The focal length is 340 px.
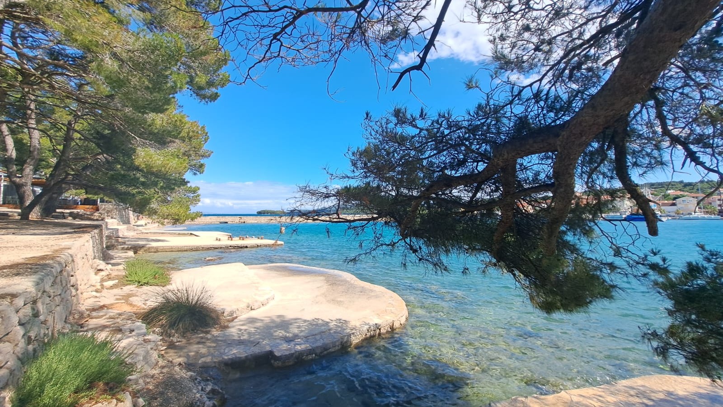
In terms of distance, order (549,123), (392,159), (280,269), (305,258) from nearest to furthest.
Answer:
1. (549,123)
2. (392,159)
3. (280,269)
4. (305,258)

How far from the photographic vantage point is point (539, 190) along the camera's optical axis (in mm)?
2471

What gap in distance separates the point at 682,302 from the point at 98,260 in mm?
12750

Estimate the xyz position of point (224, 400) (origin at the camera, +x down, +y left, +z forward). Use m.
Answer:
(2.33, 1.62, 4.00)

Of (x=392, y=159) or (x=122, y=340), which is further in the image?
(x=122, y=340)

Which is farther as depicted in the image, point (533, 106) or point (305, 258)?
point (305, 258)

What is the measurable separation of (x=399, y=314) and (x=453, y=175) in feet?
17.8

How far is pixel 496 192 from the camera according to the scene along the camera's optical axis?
2.91 m

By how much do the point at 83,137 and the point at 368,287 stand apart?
9283mm

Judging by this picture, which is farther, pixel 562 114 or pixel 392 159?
pixel 392 159

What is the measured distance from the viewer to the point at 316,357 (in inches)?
214

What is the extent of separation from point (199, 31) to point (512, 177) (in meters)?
3.71

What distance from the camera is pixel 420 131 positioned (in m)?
2.86

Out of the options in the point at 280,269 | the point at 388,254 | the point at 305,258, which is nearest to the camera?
the point at 388,254

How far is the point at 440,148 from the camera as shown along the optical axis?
9.01ft

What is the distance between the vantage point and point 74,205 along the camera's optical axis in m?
26.4

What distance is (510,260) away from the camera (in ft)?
9.74

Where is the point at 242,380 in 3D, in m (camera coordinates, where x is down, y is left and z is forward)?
(2.37, 1.60, 4.55)

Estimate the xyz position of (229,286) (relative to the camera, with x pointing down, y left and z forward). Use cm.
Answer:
(214, 338, 866)

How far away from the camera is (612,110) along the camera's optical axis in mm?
1689

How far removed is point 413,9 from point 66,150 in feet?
39.6

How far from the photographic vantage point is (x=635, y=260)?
2695mm

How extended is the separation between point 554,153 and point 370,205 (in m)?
1.52
